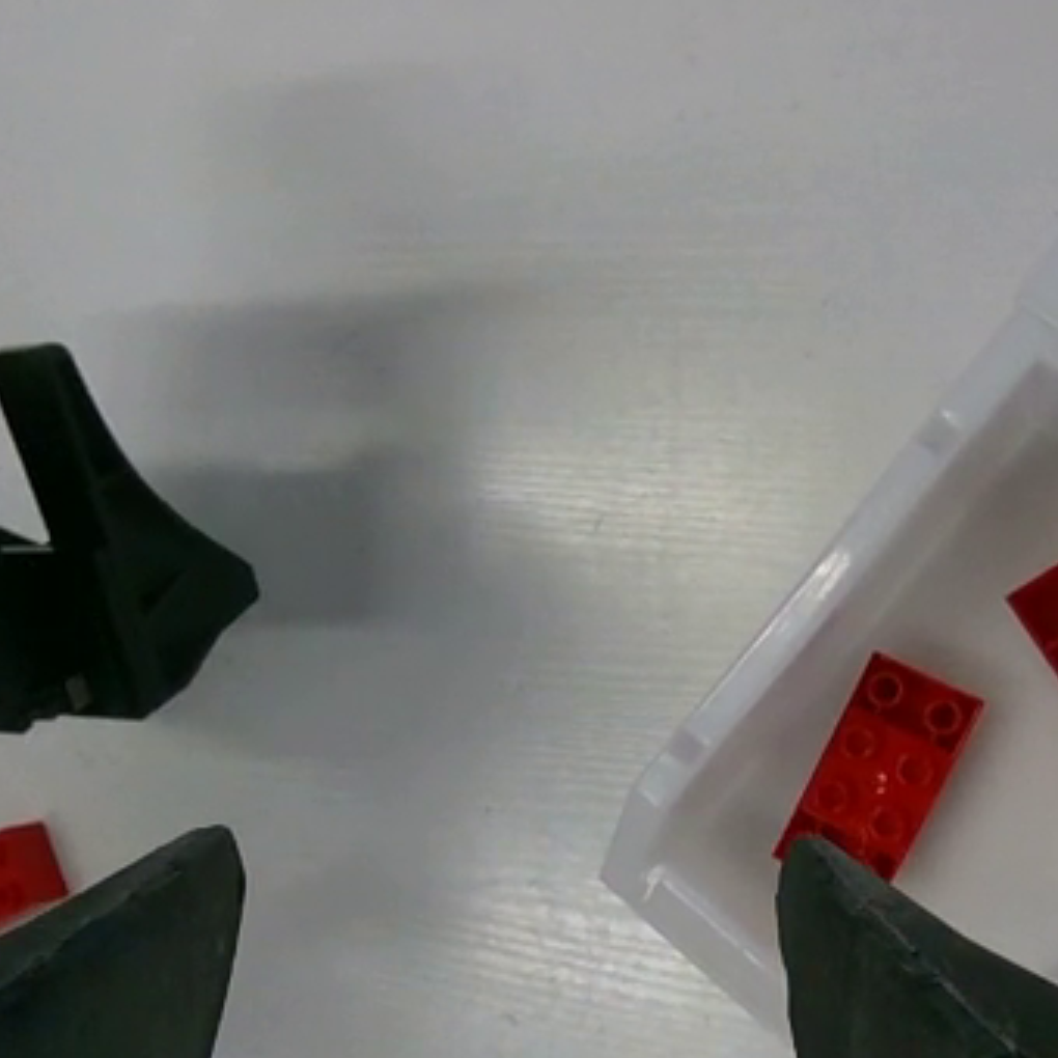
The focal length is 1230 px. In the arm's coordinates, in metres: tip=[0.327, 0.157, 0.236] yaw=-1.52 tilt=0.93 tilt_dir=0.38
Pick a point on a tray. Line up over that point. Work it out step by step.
Tray: at (991, 564)
Going straight down, the gripper lands at: (827, 769)
Error right in the picture ~ 0.040 m
Error up in the picture ~ 0.055 m
Picture right, in the arm's axes = (cos(yaw), sin(yaw)) = (cos(-1.52), sin(-1.52)) = (0.051, -0.999)
Picture up, in the arm's axes = (-sin(yaw), cos(yaw)) = (0.999, 0.051)
Move = error right * picture right + error up * picture up = 0.040 * (0.051, -0.999) + 0.055 * (0.999, 0.051) = (0.057, -0.037) m
New position = tip + move = (0.327, 0.157) + (0.057, -0.037) = (0.384, 0.120) m
Length of the move = sqrt(0.057**2 + (-0.037)**2) = 0.068 m
Lined up before the move (within 0.02 m)? 0.068 >= 0.02, so no
